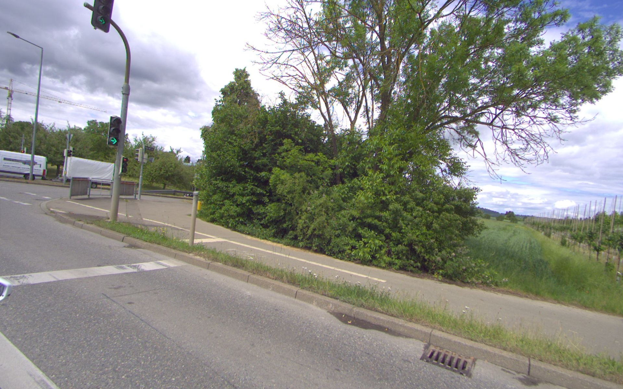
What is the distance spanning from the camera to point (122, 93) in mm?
9517

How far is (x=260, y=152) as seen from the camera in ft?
47.1

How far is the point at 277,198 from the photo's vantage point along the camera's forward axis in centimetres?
1315

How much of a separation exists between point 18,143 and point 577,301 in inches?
1974

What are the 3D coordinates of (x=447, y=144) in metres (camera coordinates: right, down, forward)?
(5.00, -2.10, 11.90)

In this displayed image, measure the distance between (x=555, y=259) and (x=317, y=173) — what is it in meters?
13.5

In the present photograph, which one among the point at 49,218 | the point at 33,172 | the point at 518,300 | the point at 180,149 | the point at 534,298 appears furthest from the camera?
the point at 180,149

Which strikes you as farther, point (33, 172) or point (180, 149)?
point (180, 149)

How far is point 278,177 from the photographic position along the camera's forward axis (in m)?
11.3

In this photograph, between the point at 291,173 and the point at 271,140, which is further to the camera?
the point at 271,140

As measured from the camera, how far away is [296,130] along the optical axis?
13.6 meters

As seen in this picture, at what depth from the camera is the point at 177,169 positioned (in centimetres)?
4657

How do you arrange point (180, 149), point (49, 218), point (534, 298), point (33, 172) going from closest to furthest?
point (534, 298)
point (49, 218)
point (33, 172)
point (180, 149)

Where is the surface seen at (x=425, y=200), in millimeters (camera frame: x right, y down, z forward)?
(3706, -91, 10551)

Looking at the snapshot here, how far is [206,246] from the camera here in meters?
8.87

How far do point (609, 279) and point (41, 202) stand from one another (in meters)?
23.0

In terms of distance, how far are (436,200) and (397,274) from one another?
2.60 metres

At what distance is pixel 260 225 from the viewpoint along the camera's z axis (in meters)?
12.9

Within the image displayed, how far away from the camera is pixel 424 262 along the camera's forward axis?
1021cm

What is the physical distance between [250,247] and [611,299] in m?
10.3

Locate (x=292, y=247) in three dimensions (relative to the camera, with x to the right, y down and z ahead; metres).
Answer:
(-0.73, 1.49, 11.18)

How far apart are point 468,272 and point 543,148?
154 inches

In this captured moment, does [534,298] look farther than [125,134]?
No
